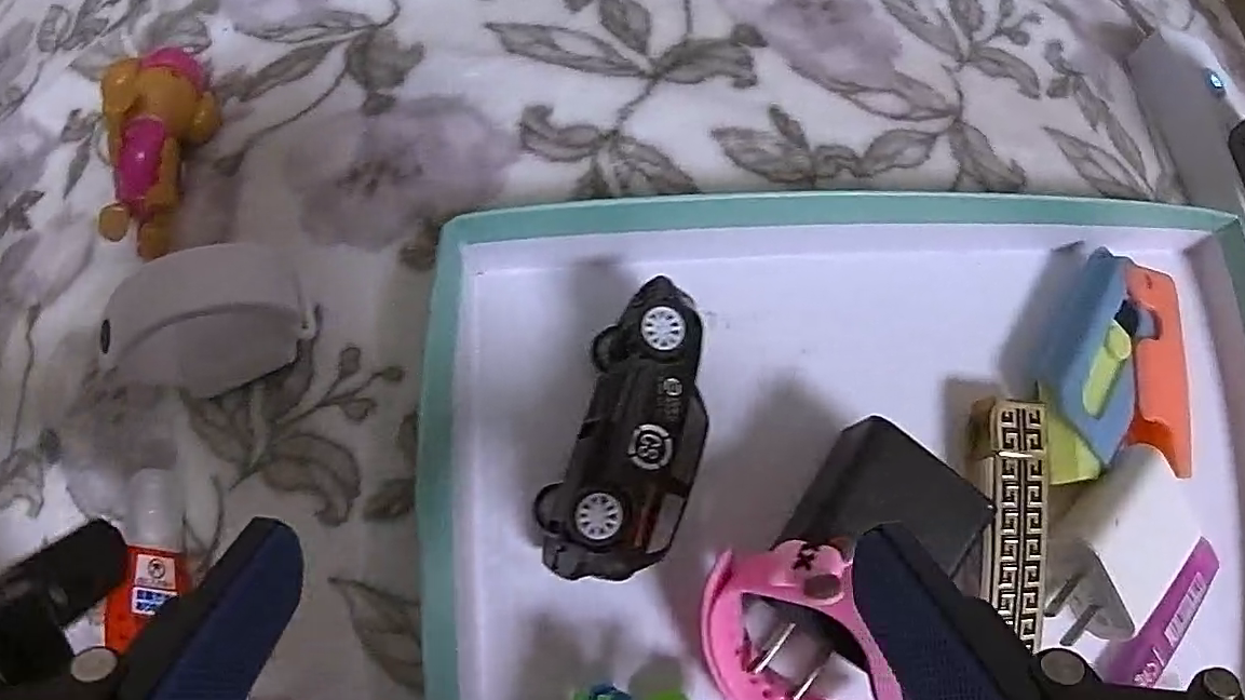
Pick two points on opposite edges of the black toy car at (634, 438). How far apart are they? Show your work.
Actual size ≈ 6.8 cm
Edge pixels: (582, 578), (688, 296)
Apparent size = √((688 - 582)² + (578 - 296)²) = 301 px
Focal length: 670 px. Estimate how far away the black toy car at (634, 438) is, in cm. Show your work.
Distance from the camera = focal length × actual size / apparent size = 670 × 6.8 / 301 = 15.1 cm
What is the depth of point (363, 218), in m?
0.200
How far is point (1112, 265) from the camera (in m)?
0.163
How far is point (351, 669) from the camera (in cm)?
15.8
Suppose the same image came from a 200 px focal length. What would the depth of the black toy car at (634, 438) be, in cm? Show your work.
Distance from the camera = focal length × actual size / apparent size = 200 × 6.8 / 301 = 4.5 cm
